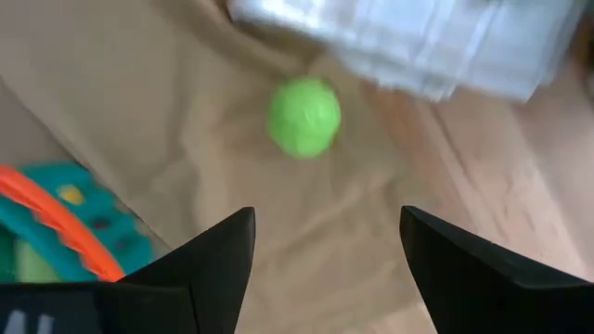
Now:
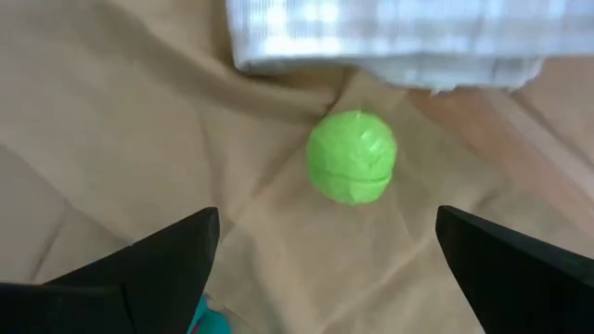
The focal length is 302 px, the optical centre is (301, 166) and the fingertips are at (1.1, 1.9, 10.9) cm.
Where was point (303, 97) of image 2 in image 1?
[277, 57]
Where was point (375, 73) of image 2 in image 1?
[339, 57]
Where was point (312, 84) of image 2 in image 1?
[286, 49]
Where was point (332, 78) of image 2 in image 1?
[305, 50]
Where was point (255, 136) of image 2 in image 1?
[227, 80]
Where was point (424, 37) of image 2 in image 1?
[383, 40]
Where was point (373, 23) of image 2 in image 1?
[349, 16]
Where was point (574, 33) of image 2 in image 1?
[479, 71]
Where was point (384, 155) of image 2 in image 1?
[330, 121]
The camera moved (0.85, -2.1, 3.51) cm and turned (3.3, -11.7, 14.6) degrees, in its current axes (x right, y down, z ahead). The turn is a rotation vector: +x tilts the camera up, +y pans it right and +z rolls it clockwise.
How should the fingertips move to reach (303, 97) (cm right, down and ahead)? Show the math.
In image 1: (277, 57)
Lens distortion: small
With the camera's turn undone = (277, 57) rotated by (-3.3, 11.7, -14.6) degrees = (314, 78)
Disparity in y = 78 − 97 = -19 px
Pixels from centre = 78 − 166 = -88 px
Depth = (focal length × move down − pixels from centre × move ahead) ÷ disparity = (302 × (-2.1) − (-88) × 3.51) ÷ (-19) = (-634.2 − (-308.88)) ÷ (-19) = -325.32 ÷ (-19) = 17.1 cm
Right of the camera = (x − centre x) × depth ÷ focal length = (303 − 301) × 17.1 ÷ 302 = 0.1 cm
Down from the camera = (y − centre y) × depth ÷ focal length = (97 − 166) × 17.1 ÷ 302 = -3.9 cm
Offset = (right, down, depth) − fingertips = (0.1, -3.9, 17.1) − (1.1, 1.9, 10.9) = (-1.0, -5.8, 6.2) cm
Would the fingertips close on that exact spot? no
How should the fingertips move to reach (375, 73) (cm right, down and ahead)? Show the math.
In image 1: (339, 57)
Lens distortion: small
With the camera's turn undone = (339, 57) rotated by (-3.3, 11.7, -14.6) degrees = (374, 58)
Disparity in y = 58 − 73 = -15 px
Pixels from centre = 58 − 166 = -108 px
Depth = (focal length × move down − pixels from centre × move ahead) ÷ disparity = (302 × (-2.1) − (-108) × 3.51) ÷ (-15) = (-634.2 − (-379.08)) ÷ (-15) = -255.12 ÷ (-15) = 17.0 cm
Right of the camera = (x − centre x) × depth ÷ focal length = (375 − 301) × 17.0 ÷ 302 = 4.2 cm
Down from the camera = (y − centre y) × depth ÷ focal length = (73 − 166) × 17.0 ÷ 302 = -5.2 cm
Offset = (right, down, depth) − fingertips = (4.2, -5.2, 17.0) − (1.1, 1.9, 10.9) = (3.1, -7.1, 6.1) cm
Would the fingertips close on that exact spot? no
